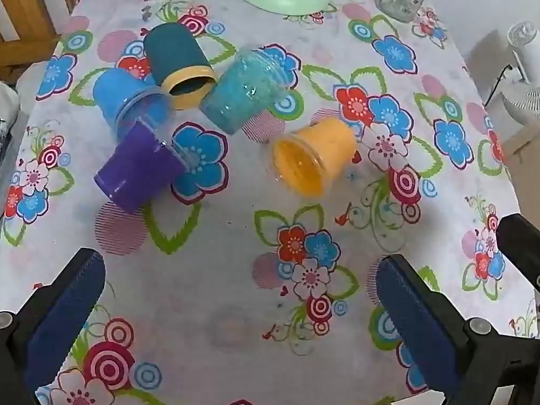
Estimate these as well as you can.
Calculate the distance from the purple cup at (144, 164) to the teal glitter cup at (251, 84). Report lengths in mm. Leave out the unit. Answer: 139
In terms of depth, which comes first from the camera: the purple cup at (144, 164) or the teal glitter cup at (251, 84)? Answer: purple cup
Do you know how wide the teal glitter cup at (251, 84) is, in mm? Leave out the unit. Answer: 60
Give me a length estimate for the orange cup at (319, 143). Report lengths in mm. Leave out the unit. Answer: 90
